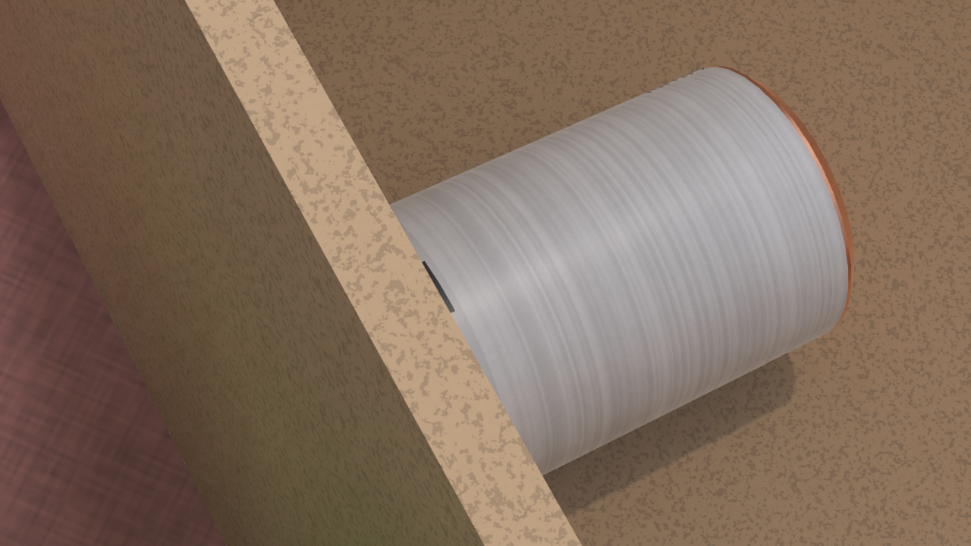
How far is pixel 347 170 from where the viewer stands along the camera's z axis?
27.2 cm

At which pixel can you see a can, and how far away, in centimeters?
[638, 258], 43.4 centimeters

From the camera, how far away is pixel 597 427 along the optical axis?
17.44 inches

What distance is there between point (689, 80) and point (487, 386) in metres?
0.224

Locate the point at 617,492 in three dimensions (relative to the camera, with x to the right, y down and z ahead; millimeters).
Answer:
(34, 56, 489)

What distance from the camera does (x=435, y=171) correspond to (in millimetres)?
516

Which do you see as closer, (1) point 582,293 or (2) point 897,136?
(1) point 582,293

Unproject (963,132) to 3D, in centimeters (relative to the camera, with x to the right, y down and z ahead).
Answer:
(13.7, -4.0, 54.6)

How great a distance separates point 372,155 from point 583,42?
71 millimetres

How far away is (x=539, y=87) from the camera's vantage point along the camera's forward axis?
0.531 m

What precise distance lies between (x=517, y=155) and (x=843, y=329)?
0.116 m

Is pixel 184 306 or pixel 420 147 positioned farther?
pixel 420 147

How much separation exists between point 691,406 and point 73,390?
159 mm

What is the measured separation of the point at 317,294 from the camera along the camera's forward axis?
11.00 inches

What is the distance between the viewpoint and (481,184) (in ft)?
1.459

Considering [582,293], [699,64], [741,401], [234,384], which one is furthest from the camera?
[699,64]

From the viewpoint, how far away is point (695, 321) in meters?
0.441

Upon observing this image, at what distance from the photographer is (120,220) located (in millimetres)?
412
